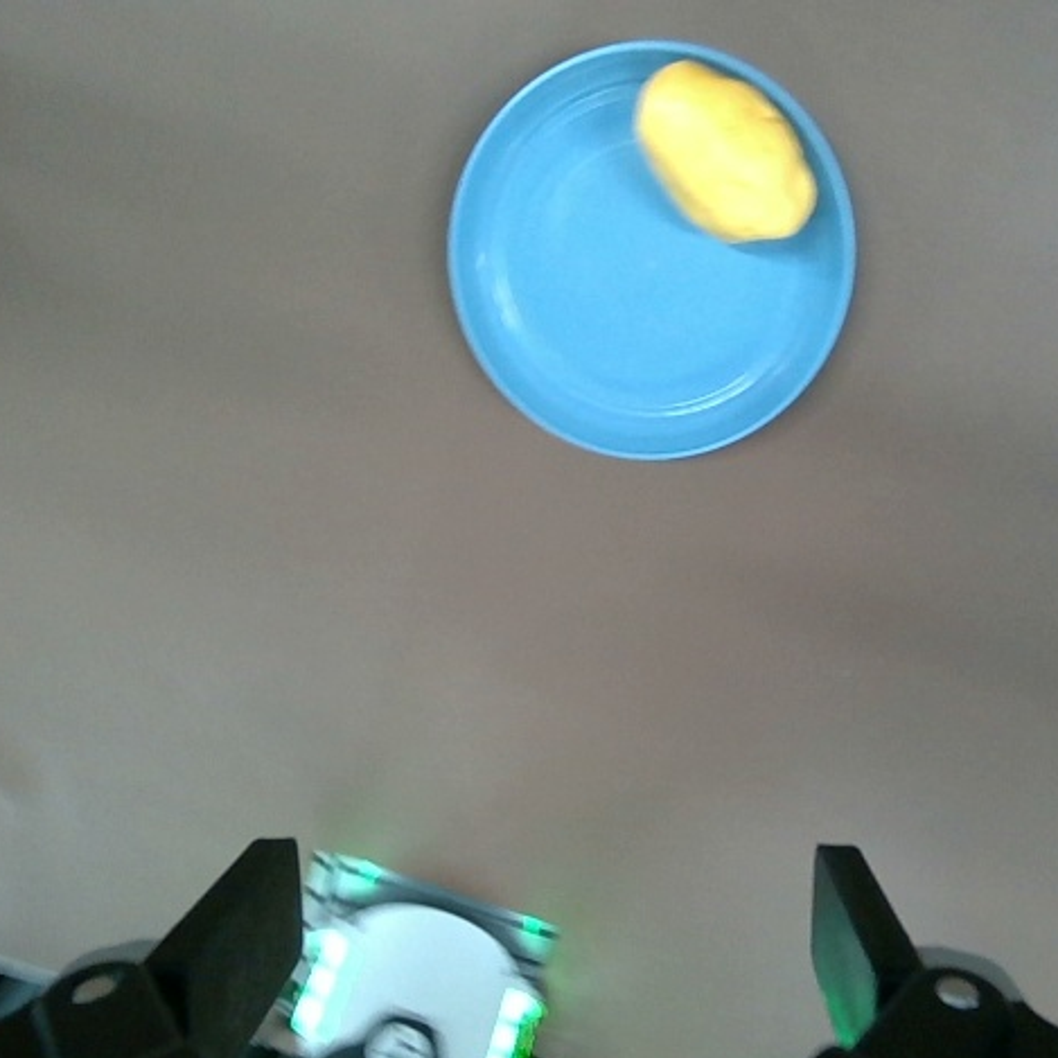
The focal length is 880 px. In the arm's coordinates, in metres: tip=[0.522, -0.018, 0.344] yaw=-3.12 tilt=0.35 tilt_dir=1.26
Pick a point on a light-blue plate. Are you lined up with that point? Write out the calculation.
Light-blue plate: pixel (650, 339)
Where the gripper would land: (671, 384)
Gap right in the image ≈ -0.011 m
Gap up in the image ≈ 0.024 m
Image right, in the arm's axes = (cos(yaw), sin(yaw)) = (cos(-3.12), sin(-3.12)) = (-1.000, -0.022)
Image up, in the arm's axes = (-sin(yaw), cos(yaw)) = (0.022, -1.000)
Move = gap right · image right + gap up · image up = -0.011 · (-1.000, -0.022) + 0.024 · (0.022, -1.000) = (0.012, -0.024) m
Goal = tip + move = (0.522, -0.018) + (0.012, -0.024) = (0.534, -0.042) m
Length of the move = √(0.012² + (-0.024)²) = 0.027 m
Lined up (within 0.02 m)? 0.027 ≥ 0.02, so no
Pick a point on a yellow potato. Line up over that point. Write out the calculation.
Yellow potato: pixel (716, 140)
Where the gripper would land: (671, 384)
Gap right in the image ≈ 0.021 m
Gap up in the image ≈ 0.121 m
Image right, in the arm's axes = (cos(yaw), sin(yaw)) = (cos(-3.12), sin(-3.12)) = (-1.000, -0.022)
Image up, in the arm's axes = (-sin(yaw), cos(yaw)) = (0.022, -1.000)
Move = gap right · image right + gap up · image up = 0.021 · (-1.000, -0.022) + 0.121 · (0.022, -1.000) = (-0.018, -0.121) m
Goal = tip + move = (0.522, -0.018) + (-0.018, -0.121) = (0.504, -0.139) m
Length of the move = √((-0.018)² + (-0.121)²) = 0.122 m
Lined up before moving (within 0.02 m)? 0.122 ≥ 0.02, so no
